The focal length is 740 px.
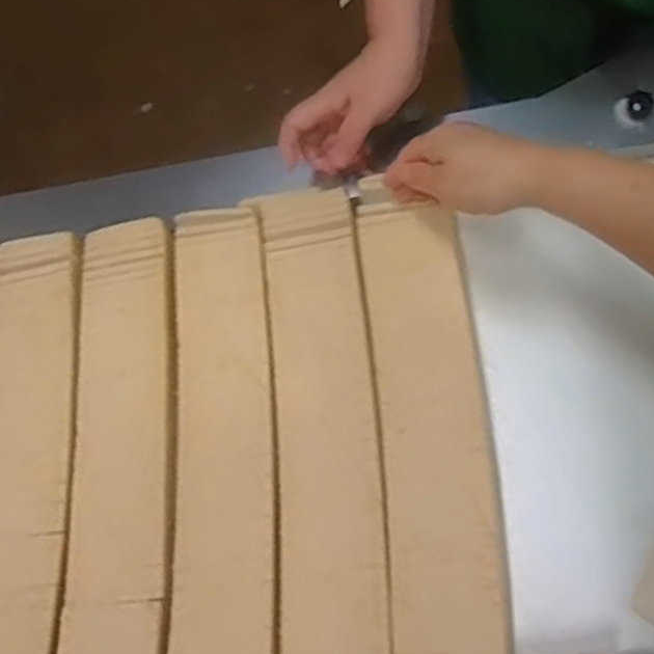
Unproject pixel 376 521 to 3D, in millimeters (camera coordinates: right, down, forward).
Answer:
(36, 138, 538)

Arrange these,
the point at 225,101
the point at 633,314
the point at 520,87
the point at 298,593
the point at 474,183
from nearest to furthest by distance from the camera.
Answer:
the point at 474,183 < the point at 298,593 < the point at 633,314 < the point at 520,87 < the point at 225,101

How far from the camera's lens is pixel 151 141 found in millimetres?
2084

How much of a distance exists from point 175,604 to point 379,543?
0.153m

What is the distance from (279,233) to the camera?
63.8cm

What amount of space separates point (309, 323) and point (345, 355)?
0.137 feet

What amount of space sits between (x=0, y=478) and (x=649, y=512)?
0.505 meters

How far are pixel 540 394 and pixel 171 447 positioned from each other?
0.293m

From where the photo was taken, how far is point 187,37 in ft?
6.467

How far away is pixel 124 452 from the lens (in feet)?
1.985

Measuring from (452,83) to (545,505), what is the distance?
0.603 metres

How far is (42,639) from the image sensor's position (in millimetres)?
569

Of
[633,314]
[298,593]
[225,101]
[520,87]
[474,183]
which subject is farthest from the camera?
[225,101]

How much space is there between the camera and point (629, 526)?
547mm

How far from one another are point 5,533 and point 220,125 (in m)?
1.630

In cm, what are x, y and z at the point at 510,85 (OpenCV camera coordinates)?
(23.0, -30.3, 90.0)

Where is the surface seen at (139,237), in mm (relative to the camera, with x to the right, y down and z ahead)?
(-165, -81, 674)

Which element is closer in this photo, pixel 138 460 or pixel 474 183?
pixel 474 183

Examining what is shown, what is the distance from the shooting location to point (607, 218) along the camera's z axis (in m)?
0.424

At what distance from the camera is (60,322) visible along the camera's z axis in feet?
2.155

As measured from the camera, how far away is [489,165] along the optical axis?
478 millimetres

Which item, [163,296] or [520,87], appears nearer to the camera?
[163,296]

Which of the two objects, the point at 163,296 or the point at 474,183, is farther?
the point at 163,296
